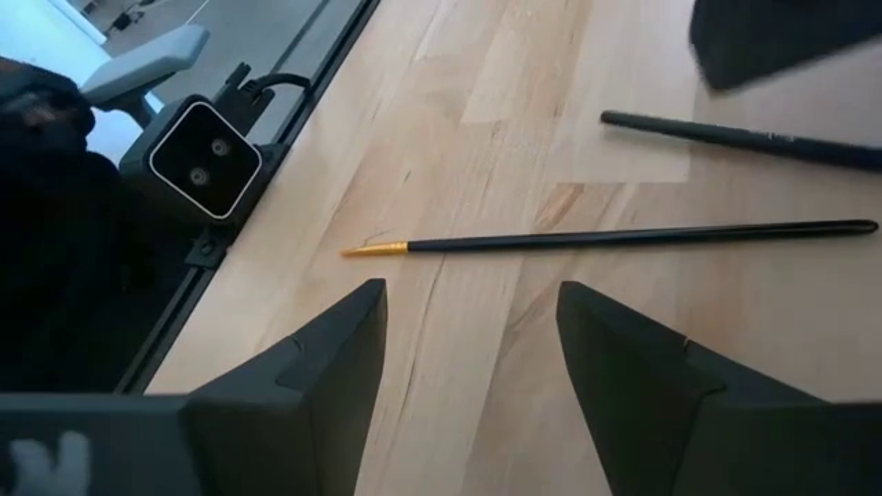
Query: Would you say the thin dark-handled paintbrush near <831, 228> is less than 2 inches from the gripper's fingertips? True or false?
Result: False
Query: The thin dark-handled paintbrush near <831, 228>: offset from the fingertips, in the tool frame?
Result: Right: 3.6 inches, up: 0.8 inches, forward: 0.5 inches
